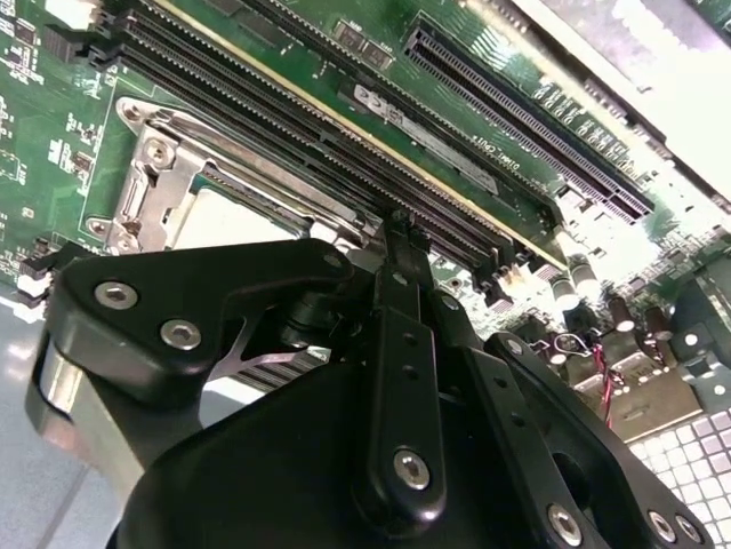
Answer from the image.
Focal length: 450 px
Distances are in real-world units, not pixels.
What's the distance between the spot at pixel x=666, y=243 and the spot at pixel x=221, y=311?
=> It comes to 15.0 centimetres.
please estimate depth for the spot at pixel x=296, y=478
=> 6.3 centimetres from the camera.
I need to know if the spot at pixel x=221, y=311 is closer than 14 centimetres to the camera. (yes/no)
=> yes
